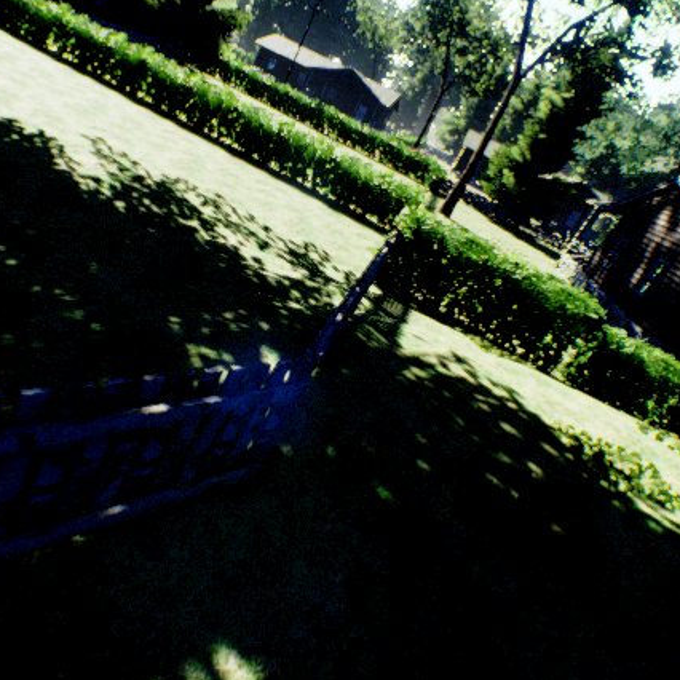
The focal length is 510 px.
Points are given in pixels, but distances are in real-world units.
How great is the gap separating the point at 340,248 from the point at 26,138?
28.3 feet

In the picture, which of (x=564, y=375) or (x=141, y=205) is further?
(x=564, y=375)

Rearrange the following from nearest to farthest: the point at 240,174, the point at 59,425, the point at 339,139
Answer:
the point at 59,425, the point at 240,174, the point at 339,139

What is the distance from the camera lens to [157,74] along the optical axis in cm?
1938

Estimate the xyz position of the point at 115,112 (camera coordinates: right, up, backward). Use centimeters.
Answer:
(-783, 794, -1624)

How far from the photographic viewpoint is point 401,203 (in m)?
19.6

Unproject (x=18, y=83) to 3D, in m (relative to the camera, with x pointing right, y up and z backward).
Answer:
(-9.80, 7.80, -13.78)

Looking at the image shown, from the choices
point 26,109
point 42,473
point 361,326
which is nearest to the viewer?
point 42,473

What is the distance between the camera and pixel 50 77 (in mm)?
16182

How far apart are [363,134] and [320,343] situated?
42.1m

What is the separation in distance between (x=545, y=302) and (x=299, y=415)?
9.24 metres

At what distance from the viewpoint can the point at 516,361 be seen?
470 inches

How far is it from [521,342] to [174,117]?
1629cm

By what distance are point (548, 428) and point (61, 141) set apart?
1206cm

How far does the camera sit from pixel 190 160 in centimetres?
1549

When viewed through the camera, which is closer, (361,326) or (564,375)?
(361,326)

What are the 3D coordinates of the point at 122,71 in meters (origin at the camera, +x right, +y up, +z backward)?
(-9.20, 11.37, -19.49)

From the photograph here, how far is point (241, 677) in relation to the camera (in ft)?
9.05

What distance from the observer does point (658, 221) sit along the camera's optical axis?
2337 centimetres

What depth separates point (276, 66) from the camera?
69.2 m

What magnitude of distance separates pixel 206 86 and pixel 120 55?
4.11 meters

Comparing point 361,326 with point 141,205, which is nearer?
point 361,326

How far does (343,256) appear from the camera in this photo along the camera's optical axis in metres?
14.4
